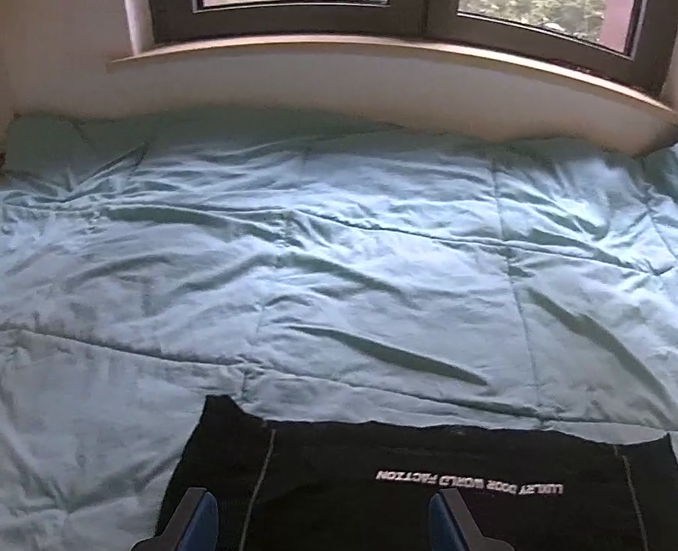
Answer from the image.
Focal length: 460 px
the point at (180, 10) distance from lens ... 92.1 cm
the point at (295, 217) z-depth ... 76.3 cm
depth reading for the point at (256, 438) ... 41.5 cm
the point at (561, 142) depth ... 90.3 cm
